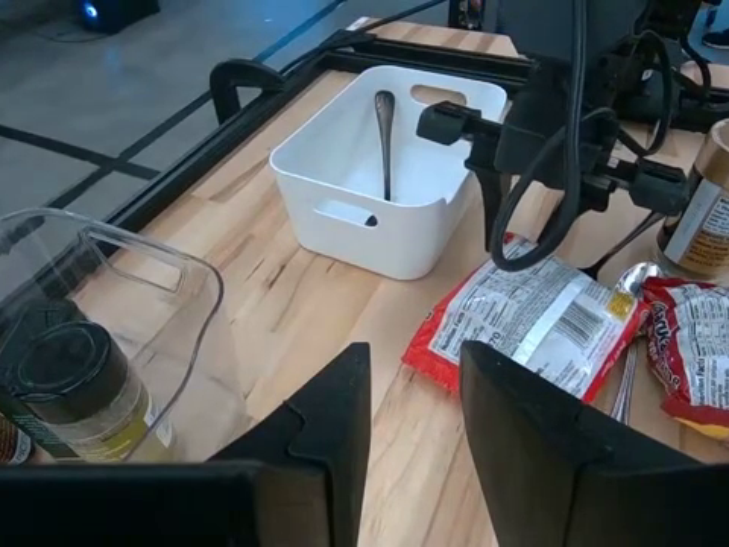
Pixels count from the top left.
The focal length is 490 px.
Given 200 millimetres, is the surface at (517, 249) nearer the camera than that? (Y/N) N.
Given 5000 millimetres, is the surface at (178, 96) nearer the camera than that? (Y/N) Y.
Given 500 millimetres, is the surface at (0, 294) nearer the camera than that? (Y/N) Y.
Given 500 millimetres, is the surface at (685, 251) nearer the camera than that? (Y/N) Y.
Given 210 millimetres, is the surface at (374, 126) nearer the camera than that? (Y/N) N.
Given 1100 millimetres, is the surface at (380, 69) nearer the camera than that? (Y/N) Y.
